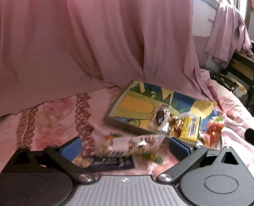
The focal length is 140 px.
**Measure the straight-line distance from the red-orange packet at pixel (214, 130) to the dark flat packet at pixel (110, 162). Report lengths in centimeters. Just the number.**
32.5

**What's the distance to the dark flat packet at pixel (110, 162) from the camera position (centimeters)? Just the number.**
28.3

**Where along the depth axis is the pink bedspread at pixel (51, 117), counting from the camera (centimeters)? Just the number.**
35.1

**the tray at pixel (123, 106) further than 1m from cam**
No

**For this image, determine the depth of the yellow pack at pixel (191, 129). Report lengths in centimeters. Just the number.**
35.5

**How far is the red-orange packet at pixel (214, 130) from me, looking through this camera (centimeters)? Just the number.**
35.7

